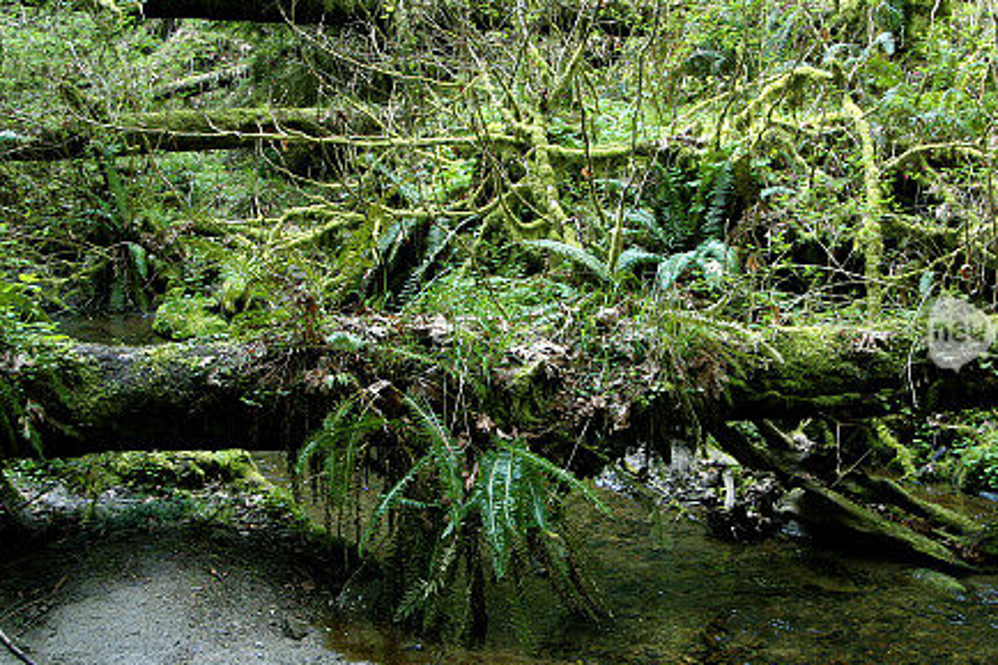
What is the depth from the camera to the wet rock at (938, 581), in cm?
605.1
